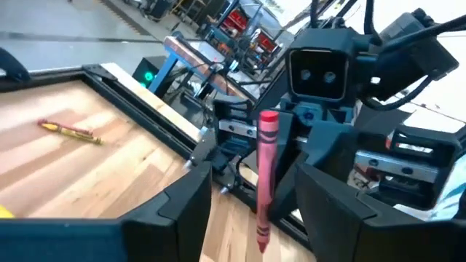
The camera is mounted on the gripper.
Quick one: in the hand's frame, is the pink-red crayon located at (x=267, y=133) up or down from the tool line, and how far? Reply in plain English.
Around 16 millimetres up, I think.
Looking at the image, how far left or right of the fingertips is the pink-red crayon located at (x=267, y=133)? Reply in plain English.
About 6 millimetres right, I think.
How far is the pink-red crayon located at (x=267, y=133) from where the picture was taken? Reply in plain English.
I'd estimate 113 millimetres.
